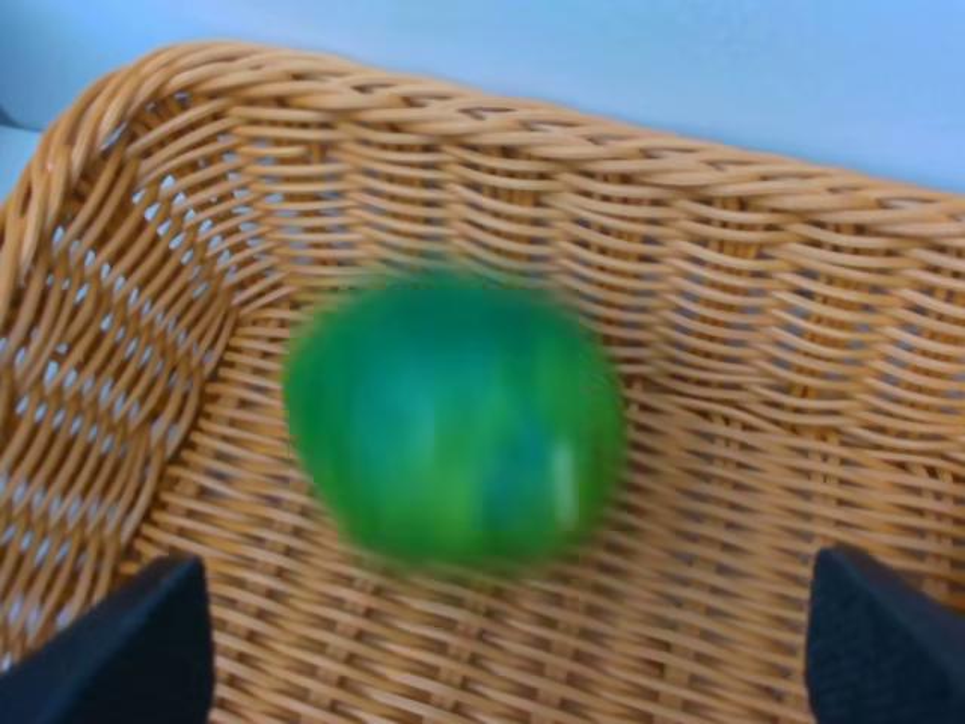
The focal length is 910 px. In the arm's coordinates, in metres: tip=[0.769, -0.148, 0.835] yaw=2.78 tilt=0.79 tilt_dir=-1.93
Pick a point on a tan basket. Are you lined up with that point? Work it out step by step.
Tan basket: pixel (772, 300)
Where the gripper would land if it went straight down: (505, 662)
Gap right in the image ~ 0.060 m
Gap up in the image ~ 0.073 m
Image right, in the arm's axes = (cos(yaw), sin(yaw)) = (cos(2.78), sin(2.78)) = (-0.935, 0.354)
Image up, in the arm's axes = (-sin(yaw), cos(yaw)) = (-0.354, -0.935)
Move = gap right * image right + gap up * image up = 0.060 * (-0.935, 0.354) + 0.073 * (-0.354, -0.935) = (-0.082, -0.047) m
Goal = tip + move = (0.769, -0.148) + (-0.082, -0.047) = (0.687, -0.195) m
Distance to move = sqrt((-0.082)**2 + (-0.047)**2) = 0.095 m
Lined up (within 0.02 m)? 0.095 >= 0.02, so no
